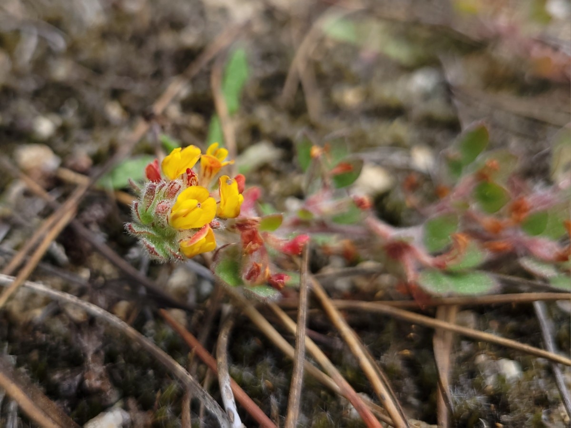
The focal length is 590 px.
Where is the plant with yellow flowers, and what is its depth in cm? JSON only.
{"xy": [208, 214], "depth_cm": 7.5}
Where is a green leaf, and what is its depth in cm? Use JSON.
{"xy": [456, 282], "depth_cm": 8.7}
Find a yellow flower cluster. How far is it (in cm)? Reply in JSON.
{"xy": [200, 196], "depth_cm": 7.7}
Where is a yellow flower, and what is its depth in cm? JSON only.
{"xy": [192, 209], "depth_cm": 7.5}
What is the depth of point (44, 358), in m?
0.083
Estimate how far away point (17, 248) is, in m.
0.095
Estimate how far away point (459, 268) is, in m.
0.089
